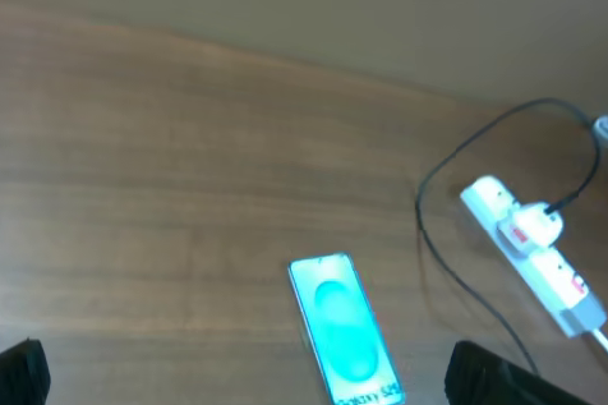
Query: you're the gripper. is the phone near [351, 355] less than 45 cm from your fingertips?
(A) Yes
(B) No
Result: A
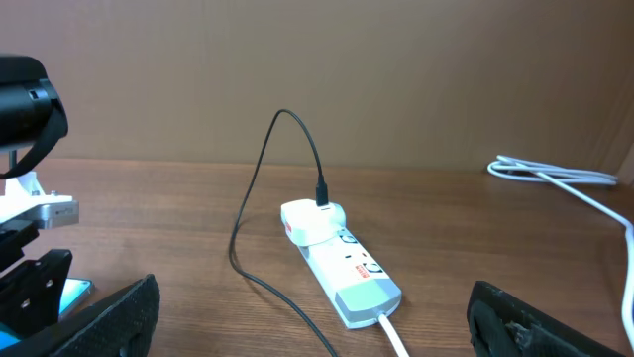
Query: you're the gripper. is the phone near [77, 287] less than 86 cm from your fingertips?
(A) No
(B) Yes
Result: B
